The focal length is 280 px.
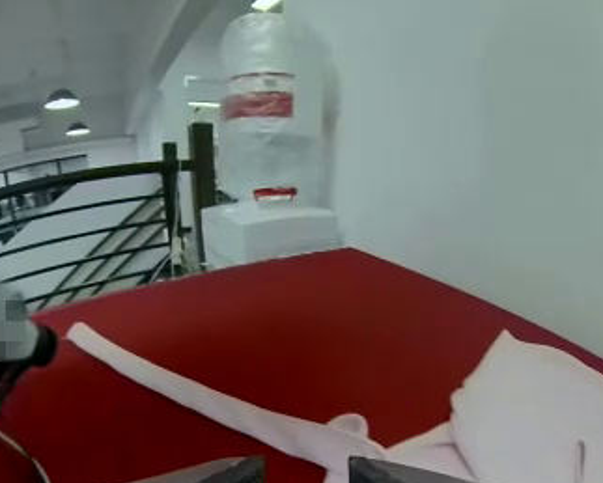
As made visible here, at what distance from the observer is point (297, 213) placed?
0.694 m

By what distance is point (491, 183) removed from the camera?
45.7 cm

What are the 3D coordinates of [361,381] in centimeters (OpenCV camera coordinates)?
(6.0, 13.3, 24.6)

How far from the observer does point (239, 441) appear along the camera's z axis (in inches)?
6.78

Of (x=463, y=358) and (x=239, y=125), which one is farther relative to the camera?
(x=239, y=125)

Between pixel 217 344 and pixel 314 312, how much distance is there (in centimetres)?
14.6

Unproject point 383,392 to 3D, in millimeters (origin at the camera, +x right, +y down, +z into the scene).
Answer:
(79, 137, 232)

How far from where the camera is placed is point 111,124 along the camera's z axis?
4504 mm

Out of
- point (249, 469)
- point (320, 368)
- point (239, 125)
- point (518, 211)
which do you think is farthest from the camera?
point (239, 125)

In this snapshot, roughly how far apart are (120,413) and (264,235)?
0.475 meters

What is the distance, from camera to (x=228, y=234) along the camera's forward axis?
0.660 m

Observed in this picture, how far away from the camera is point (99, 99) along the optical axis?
4225 mm

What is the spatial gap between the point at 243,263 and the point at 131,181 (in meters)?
2.016

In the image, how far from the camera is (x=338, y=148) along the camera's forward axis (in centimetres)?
77.0

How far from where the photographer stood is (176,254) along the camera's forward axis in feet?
6.570

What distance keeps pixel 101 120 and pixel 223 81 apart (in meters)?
5.246

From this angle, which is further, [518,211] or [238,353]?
[518,211]

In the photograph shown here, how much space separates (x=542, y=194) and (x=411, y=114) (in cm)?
30.5

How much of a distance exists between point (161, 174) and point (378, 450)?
2114 millimetres

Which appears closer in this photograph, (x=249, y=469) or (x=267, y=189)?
(x=249, y=469)

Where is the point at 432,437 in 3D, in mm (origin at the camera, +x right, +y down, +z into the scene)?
(99, 138, 163)

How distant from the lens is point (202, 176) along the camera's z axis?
2.028m

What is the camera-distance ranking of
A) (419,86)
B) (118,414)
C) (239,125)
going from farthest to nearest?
1. (239,125)
2. (419,86)
3. (118,414)
